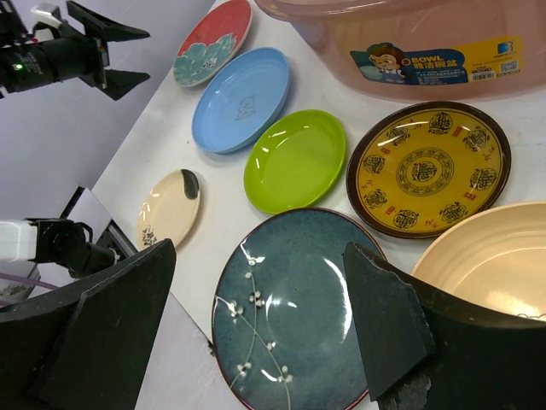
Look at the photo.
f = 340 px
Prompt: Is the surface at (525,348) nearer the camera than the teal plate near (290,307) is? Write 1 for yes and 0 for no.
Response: 1

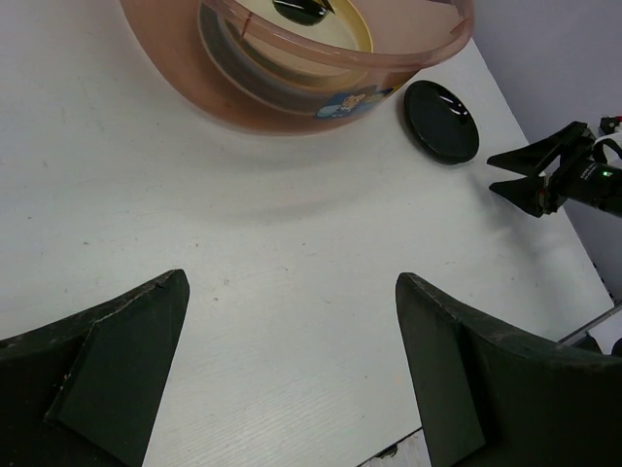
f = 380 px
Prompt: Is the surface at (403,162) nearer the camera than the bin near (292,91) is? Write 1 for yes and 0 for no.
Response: 0

